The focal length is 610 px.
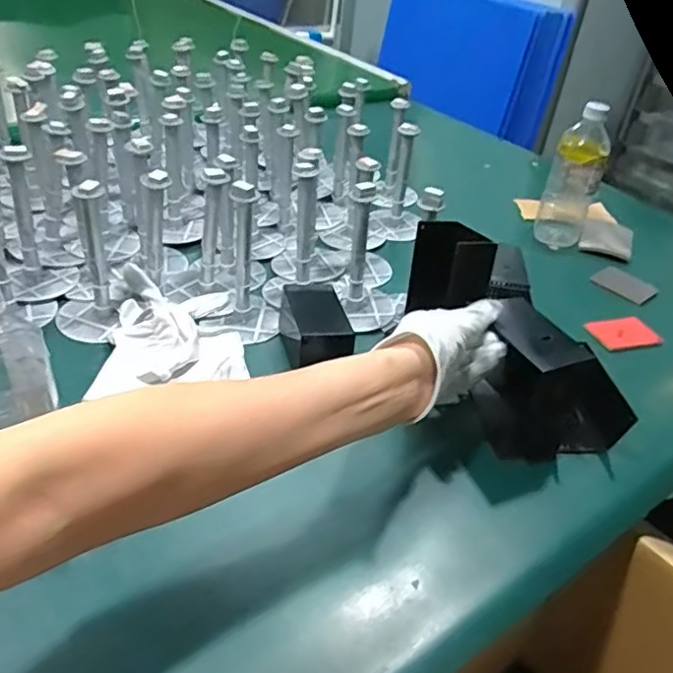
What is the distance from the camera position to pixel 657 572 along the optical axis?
53.5 cm

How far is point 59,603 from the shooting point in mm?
414

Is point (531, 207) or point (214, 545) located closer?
point (214, 545)

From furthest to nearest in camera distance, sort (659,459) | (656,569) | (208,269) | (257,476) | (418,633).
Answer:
(208,269) > (659,459) > (656,569) > (418,633) > (257,476)

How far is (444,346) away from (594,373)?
14.8cm

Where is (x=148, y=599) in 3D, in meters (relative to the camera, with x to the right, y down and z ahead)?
(-0.126, 0.176, 0.410)

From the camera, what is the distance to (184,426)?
1.065 ft

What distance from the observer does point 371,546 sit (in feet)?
1.56

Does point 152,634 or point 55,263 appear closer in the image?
point 152,634

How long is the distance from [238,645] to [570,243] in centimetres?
74.5

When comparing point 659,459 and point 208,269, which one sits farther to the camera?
point 208,269

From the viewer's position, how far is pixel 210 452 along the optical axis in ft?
1.09

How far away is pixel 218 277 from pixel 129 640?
443 millimetres

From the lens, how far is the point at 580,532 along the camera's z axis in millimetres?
508

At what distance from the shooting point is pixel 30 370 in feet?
1.41

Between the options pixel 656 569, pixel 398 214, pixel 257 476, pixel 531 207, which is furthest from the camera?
pixel 531 207

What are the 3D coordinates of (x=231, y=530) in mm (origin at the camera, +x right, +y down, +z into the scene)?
(-80, 148, 467)

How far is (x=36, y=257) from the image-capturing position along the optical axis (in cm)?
68.5

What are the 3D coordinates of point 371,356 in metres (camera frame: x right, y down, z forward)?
(0.024, 0.014, 0.418)

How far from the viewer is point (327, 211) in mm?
931

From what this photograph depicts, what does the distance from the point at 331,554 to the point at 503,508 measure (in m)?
0.15

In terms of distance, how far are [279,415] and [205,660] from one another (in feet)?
0.56

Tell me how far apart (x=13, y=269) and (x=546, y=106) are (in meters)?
2.40
